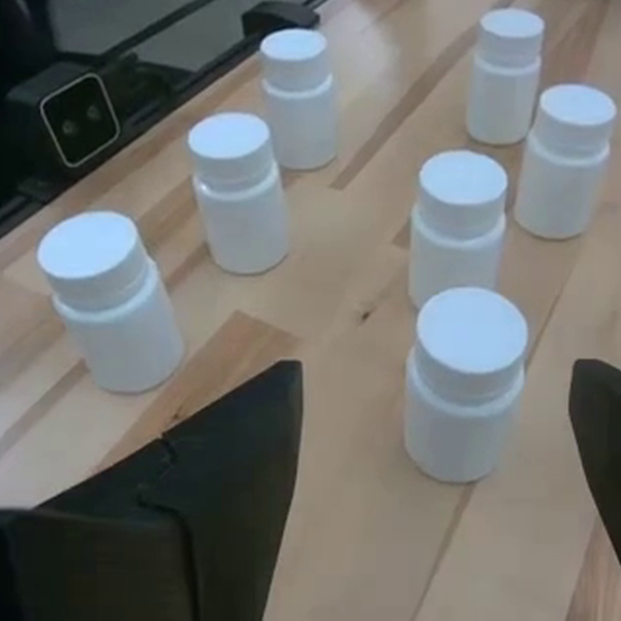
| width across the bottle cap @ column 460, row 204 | 34 mm |
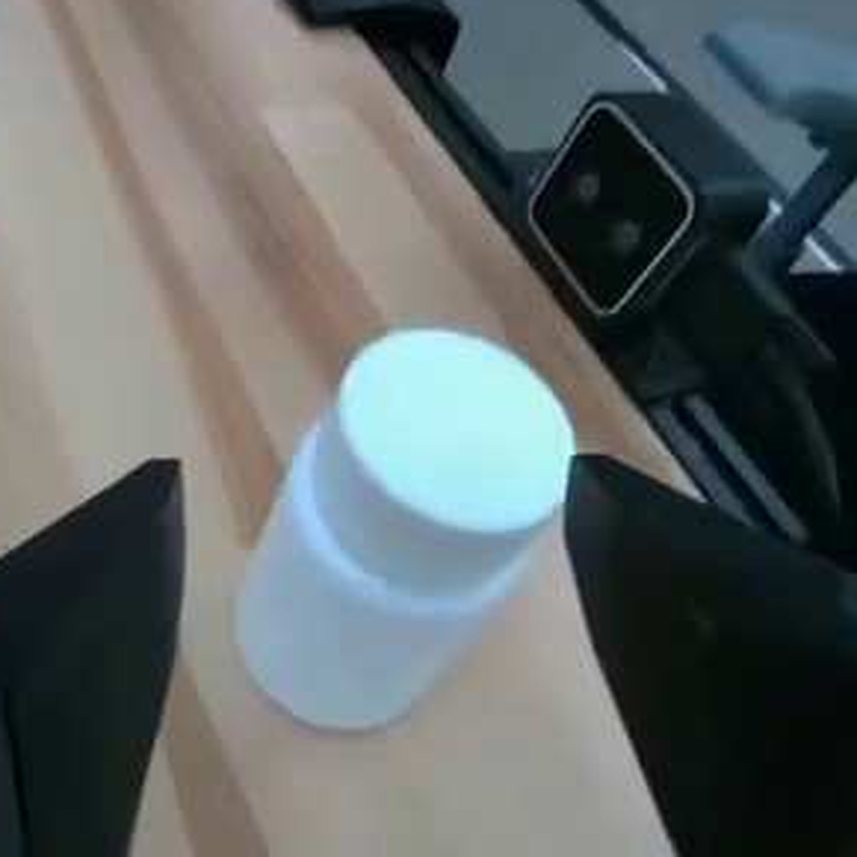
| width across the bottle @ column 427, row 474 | 38 mm |
